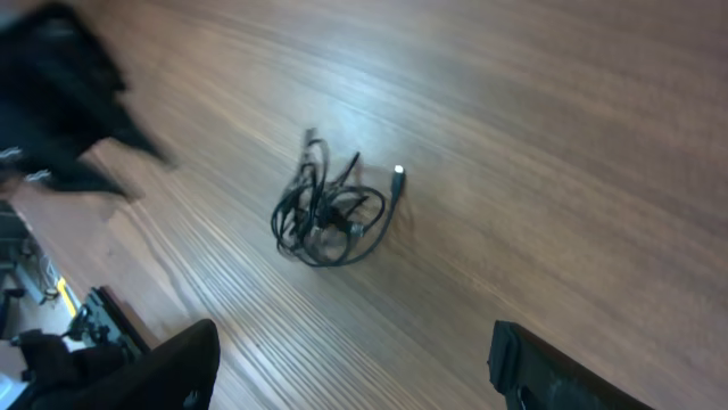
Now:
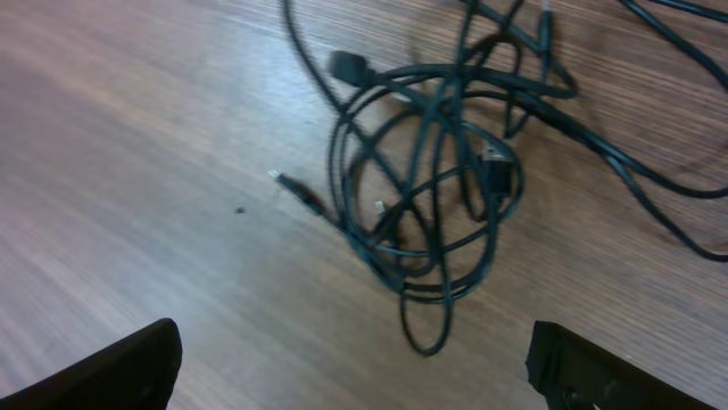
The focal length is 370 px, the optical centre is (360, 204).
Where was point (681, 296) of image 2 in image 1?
[555, 271]
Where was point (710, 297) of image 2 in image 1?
[568, 273]
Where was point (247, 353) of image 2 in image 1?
[325, 287]
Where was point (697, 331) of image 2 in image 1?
[561, 290]
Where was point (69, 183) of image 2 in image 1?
[231, 182]
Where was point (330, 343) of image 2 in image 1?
[372, 284]
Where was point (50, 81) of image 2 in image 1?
[228, 123]
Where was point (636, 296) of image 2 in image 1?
[534, 270]
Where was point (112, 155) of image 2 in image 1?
[259, 169]
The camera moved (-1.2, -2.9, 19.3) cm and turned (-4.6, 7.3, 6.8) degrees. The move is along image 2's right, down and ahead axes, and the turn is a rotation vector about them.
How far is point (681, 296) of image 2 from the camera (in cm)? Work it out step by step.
Match in image 1: (555, 271)
Lens distortion: small
Corrected for the turn = (555, 271) rotated by (4.6, -7.3, -6.8) degrees = (501, 219)
Shift in x = 501 - 681 = -180 px
Pixels from centre = 501 - 360 = 141 px
Depth = (focal length · move right - pixels from centre · move ahead) / shift = (370 · (-1.2) - 141 · 19.3) / (-180) = (-444 - 2721.3) / (-180) = -3165.3 / (-180) = 17.6 cm
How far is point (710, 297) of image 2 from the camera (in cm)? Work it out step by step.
Match in image 1: (568, 273)
Lens distortion: small
Corrected for the turn = (568, 273) rotated by (4.6, -7.3, -6.8) degrees = (513, 219)
Shift in x = 513 - 710 = -197 px
Pixels from centre = 513 - 360 = 153 px
Depth = (focal length · move right - pixels from centre · move ahead) / shift = (370 · (-1.2) - 153 · 19.3) / (-197) = (-444 - 2952.9) / (-197) = -3396.9 / (-197) = 17.2 cm
